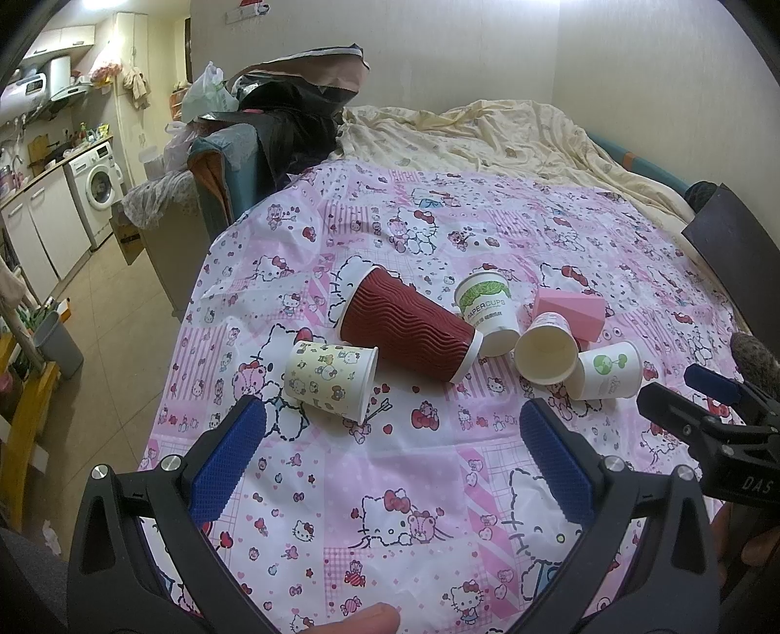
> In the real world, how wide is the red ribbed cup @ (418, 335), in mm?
70 millimeters
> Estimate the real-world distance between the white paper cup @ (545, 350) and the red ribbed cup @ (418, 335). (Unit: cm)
13.7 centimeters
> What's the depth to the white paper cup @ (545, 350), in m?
0.281 meters
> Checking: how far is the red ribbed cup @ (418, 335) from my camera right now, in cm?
27.2 centimeters
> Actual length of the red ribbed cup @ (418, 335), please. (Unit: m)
0.124 meters
